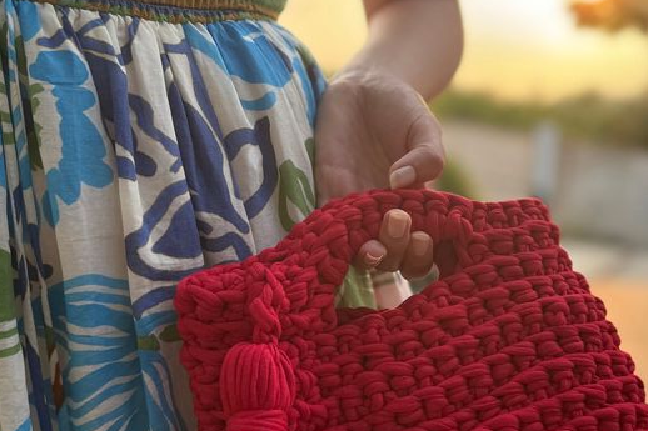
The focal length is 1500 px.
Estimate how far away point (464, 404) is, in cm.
80.5
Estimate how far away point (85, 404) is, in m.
0.82
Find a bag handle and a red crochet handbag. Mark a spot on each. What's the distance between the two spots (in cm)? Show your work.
Bag handle: at (367, 217), depth ≈ 82.5 cm
Red crochet handbag: at (392, 425), depth ≈ 79.4 cm
Offset in the image plane ≈ 11.1 cm
Depth offset = 82.5 - 79.4 = 3.1 cm
Straight-line distance = √(offset in the image plane² + depth offset²) = √(11.1² + 3.1²) = 11.5 cm
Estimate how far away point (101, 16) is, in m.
0.84
